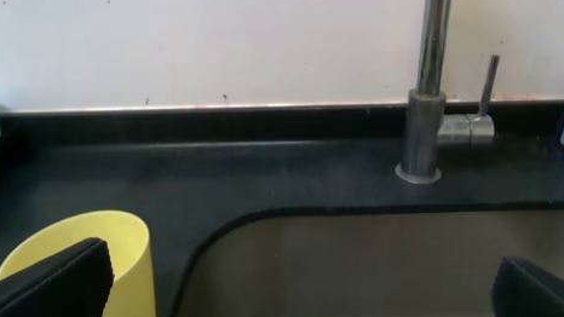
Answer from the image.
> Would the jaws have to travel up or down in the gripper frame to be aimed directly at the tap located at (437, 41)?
down
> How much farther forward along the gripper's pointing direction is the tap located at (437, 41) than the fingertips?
approximately 29.6 centimeters
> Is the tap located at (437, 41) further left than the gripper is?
no
